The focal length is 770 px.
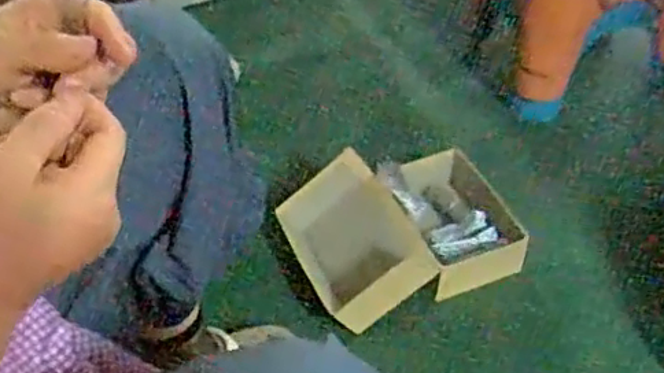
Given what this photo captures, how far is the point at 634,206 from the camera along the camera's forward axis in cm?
100.1

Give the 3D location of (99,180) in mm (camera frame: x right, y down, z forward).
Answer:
(-114, -2, 381)

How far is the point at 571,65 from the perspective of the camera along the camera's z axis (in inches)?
46.62

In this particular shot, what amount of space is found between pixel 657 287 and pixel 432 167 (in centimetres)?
35.3

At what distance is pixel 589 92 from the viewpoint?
124.0 centimetres

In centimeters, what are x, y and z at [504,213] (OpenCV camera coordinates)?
(23.6, 3.8, 104.3)

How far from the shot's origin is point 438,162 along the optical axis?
113.0 centimetres

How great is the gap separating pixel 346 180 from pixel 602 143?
369 millimetres

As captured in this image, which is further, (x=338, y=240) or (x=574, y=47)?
(x=574, y=47)

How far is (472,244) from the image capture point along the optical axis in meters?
1.021

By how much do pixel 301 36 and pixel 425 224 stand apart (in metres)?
0.503

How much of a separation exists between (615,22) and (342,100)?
0.436 meters

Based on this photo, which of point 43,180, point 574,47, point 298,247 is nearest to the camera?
point 43,180

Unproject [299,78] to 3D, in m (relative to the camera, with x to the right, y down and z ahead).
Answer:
(-0.052, -0.175, 1.309)

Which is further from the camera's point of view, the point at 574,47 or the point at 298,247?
the point at 574,47

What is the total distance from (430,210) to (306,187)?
0.594 ft

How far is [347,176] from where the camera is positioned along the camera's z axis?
1039 mm

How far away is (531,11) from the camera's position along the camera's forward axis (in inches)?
47.41

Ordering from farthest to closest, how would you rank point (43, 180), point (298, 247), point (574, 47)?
point (574, 47) → point (298, 247) → point (43, 180)

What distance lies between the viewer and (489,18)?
4.111 ft

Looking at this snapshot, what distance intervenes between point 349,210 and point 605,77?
0.512 metres

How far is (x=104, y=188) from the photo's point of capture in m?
0.382

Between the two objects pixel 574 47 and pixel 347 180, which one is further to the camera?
pixel 574 47
